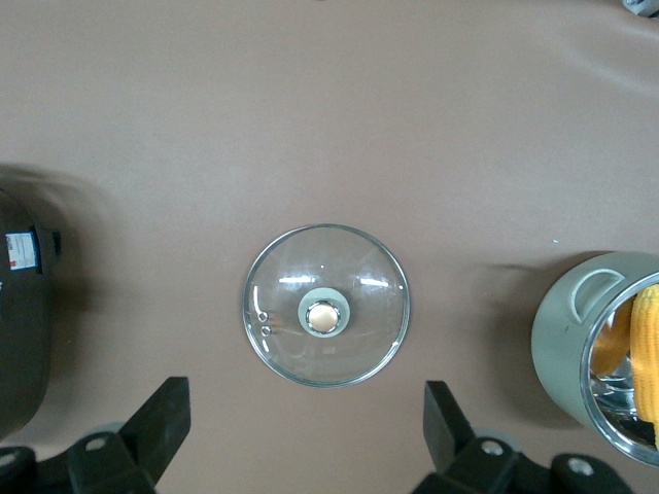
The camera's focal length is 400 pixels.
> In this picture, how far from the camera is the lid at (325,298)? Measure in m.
0.546 m
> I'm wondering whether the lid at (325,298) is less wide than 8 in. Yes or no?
No
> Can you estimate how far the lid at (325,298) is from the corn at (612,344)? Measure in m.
0.381 m
